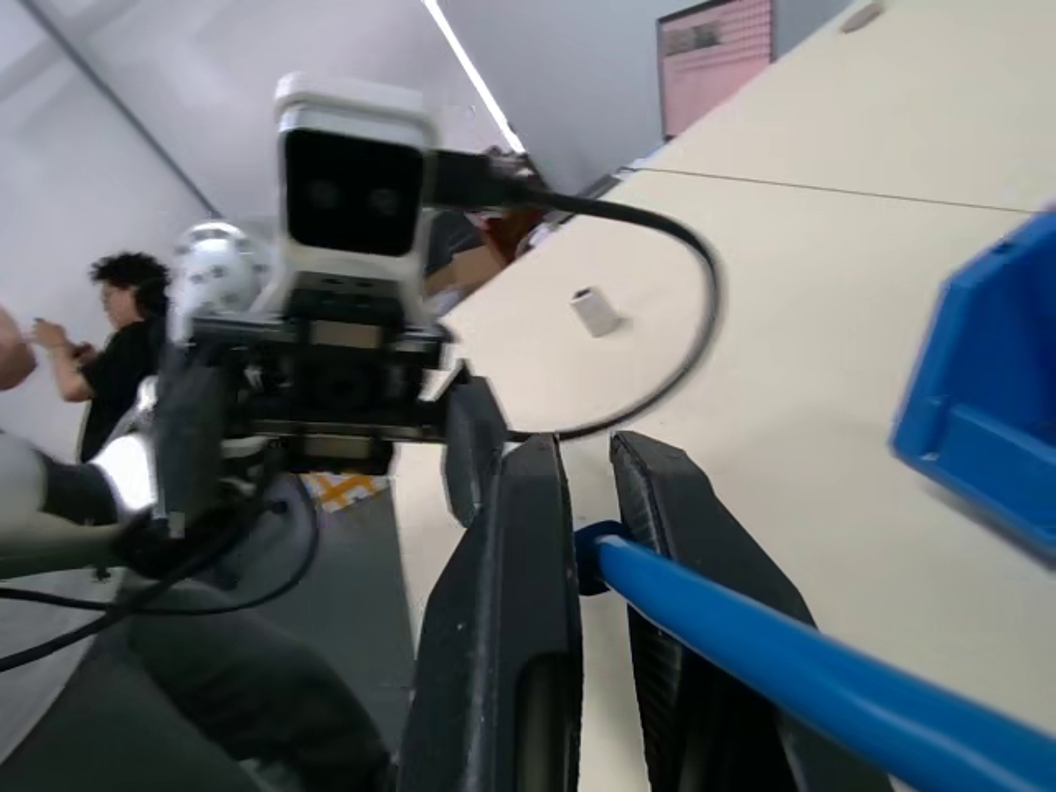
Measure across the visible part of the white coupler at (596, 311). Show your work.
Actual span ≈ 4.0 cm
Endpoints: (580, 290), (612, 333)
Span in pixels = √((612 − 580)² + (333 − 290)²) = 54 px
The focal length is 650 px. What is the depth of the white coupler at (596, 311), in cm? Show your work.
Depth = focal length × actual span / span in pixels = 650 × 4.0 / 54 = 48.1 cm
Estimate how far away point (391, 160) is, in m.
0.174
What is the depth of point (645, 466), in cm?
8.1
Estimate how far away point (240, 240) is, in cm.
29.1
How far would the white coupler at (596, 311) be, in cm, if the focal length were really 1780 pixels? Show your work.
Depth = focal length × actual span / span in pixels = 1780 × 4.0 / 54 = 131.9 cm
